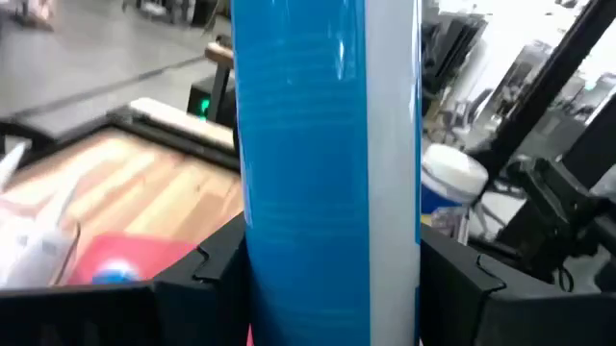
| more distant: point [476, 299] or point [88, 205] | point [88, 205] |
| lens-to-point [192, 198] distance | 55.0 cm |
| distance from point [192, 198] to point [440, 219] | 43.4 cm |
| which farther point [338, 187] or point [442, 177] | point [442, 177] |
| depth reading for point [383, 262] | 7.0 cm |
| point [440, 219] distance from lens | 53.8 cm |
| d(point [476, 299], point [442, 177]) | 48.8 cm |
